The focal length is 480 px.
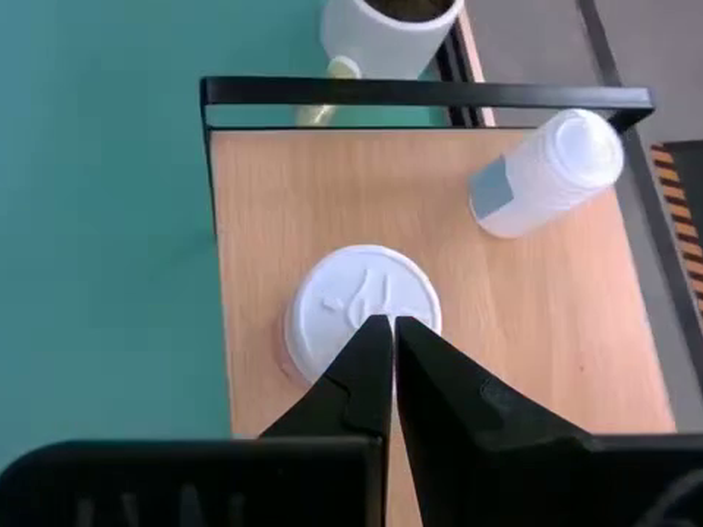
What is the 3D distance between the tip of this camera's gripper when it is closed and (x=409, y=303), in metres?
0.015

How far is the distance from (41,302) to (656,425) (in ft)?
1.139

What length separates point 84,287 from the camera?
1.020 ft

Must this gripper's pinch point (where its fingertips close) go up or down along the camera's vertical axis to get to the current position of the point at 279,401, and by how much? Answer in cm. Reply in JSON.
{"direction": "down", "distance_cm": 3.2}

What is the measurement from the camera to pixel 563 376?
20.2cm

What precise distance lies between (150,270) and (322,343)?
243 mm

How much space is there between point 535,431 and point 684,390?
5.515 feet

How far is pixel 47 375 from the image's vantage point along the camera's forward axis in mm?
293

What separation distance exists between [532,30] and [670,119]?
60.5cm

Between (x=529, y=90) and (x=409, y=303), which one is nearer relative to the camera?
(x=409, y=303)

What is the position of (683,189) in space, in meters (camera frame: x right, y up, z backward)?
(1.124, 0.250, -1.595)

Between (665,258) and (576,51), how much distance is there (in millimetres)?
807

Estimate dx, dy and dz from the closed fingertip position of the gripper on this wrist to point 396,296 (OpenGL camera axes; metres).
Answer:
(0.000, 0.010, -0.011)

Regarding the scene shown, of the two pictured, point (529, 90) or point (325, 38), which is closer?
point (529, 90)

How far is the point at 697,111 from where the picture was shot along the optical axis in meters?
1.771

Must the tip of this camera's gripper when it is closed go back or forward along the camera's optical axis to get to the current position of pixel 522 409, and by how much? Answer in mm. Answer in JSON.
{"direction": "back", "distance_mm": 43}

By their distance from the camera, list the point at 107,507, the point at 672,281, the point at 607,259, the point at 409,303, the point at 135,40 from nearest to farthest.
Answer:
the point at 107,507
the point at 409,303
the point at 607,259
the point at 135,40
the point at 672,281

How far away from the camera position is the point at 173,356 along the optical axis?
12.30 inches

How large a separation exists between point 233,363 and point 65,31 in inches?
12.56

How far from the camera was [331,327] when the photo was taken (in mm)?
118

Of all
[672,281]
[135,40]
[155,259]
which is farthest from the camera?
[672,281]

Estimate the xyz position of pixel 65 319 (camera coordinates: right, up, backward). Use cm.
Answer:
(-18.2, -3.6, -30.3)

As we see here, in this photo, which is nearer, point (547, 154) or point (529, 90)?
point (547, 154)

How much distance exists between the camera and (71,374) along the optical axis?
29.7 cm

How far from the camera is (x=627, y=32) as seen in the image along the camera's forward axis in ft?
5.950

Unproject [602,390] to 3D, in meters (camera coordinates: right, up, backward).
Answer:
(0.108, -0.055, -0.204)

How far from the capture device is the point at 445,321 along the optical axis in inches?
7.77
